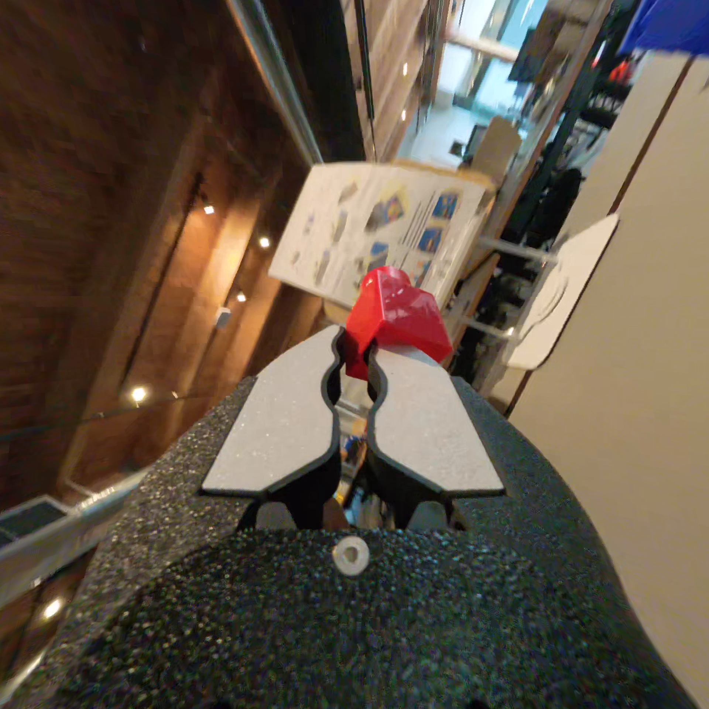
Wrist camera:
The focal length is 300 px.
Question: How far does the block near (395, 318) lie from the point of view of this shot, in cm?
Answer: The block near (395, 318) sits about 11.1 centimetres away.

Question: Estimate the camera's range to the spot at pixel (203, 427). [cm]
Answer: 7.8 centimetres, roughly.

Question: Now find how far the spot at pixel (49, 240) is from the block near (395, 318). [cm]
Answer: Best guess: 301.4 centimetres.

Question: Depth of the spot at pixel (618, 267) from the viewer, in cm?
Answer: I'd say 34.0 centimetres.

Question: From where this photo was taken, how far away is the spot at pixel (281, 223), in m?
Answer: 4.362 metres or so.

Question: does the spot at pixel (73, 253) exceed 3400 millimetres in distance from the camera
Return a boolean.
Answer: False

